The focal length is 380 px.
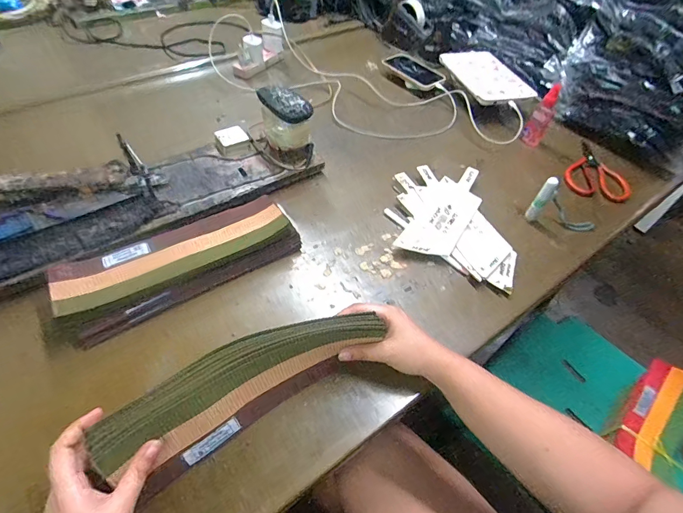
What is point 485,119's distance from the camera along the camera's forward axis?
80.6 cm

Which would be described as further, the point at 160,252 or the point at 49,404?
the point at 160,252

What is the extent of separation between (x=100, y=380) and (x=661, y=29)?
96.6 cm

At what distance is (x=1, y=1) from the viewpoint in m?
1.134

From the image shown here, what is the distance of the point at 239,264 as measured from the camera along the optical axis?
525 millimetres

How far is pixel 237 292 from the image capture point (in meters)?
0.511

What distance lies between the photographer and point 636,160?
0.779 metres

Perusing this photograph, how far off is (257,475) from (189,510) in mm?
67

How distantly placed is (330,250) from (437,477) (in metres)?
0.349

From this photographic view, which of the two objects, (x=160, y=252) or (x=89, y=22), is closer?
(x=160, y=252)

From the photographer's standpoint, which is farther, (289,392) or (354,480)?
(354,480)

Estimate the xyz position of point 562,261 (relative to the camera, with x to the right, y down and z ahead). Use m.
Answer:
(0.346, 0.007, 0.591)

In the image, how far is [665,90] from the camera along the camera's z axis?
64.5cm

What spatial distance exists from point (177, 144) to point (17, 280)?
41.7cm

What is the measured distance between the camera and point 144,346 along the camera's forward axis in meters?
0.459

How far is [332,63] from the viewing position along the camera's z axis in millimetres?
1059

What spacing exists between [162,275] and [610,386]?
84.1cm

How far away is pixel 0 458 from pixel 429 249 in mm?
549

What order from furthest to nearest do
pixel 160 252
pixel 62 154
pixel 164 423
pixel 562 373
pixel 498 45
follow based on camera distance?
pixel 498 45 > pixel 562 373 > pixel 62 154 > pixel 160 252 > pixel 164 423

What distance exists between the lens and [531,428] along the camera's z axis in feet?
1.214

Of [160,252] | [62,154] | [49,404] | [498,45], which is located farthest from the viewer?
[498,45]

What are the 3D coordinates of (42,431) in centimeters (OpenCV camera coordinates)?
(-31.2, 18.3, 39.4)

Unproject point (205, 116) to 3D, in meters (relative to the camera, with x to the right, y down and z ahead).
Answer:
(-0.299, -0.307, 0.829)
